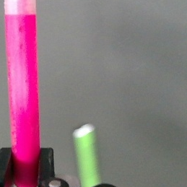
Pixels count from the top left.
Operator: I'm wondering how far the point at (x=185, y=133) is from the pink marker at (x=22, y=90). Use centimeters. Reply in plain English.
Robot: They're about 27.4 cm apart.
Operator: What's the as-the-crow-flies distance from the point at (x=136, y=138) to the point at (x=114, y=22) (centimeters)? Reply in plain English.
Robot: It's about 15.6 cm.
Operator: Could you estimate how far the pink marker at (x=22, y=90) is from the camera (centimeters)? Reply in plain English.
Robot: I'd say 13.4 cm.
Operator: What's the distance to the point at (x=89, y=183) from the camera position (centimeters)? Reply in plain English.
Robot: Estimated at 41.6 cm.
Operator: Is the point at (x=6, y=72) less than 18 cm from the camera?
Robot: no
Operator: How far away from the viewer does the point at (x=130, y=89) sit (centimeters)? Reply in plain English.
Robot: I'd say 34.6 cm.
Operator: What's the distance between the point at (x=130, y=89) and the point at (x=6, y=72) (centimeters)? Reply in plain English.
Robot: Best guess: 16.2 cm.
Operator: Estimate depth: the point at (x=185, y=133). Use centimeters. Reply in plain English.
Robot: Looks like 36.3 cm.
